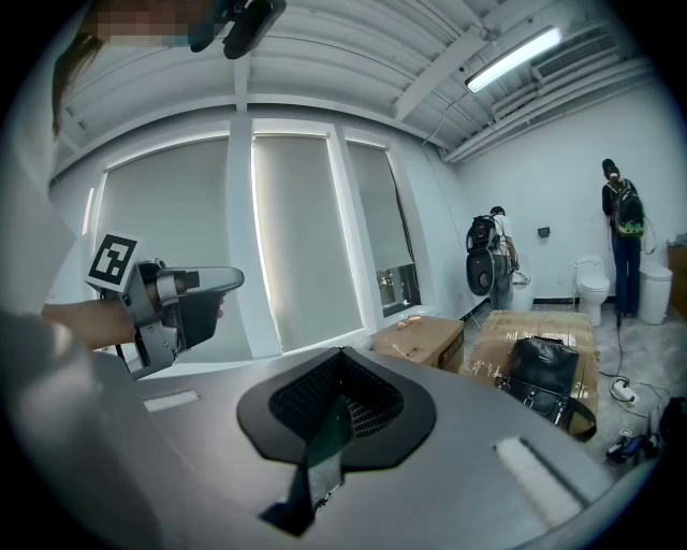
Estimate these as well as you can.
- what is distance of point column 302, row 126 to the camera
Measure in meters.
- The depth is 1.27 m.
- Could you check which is nearer to the camera, point column 310, row 280 or point column 446, row 312?
- Point column 310, row 280.
- Is point column 264, row 154 set back farther from the camera than point column 437, row 193?
- No.
- How far into the scene is point column 374, row 222, counting from the camera, in meters?
- Depth: 1.68 m.
- Tell me how far into the scene point column 410, row 156 sits, measured from the camera. Measure in meters.
- I'd estimate 1.73 m.
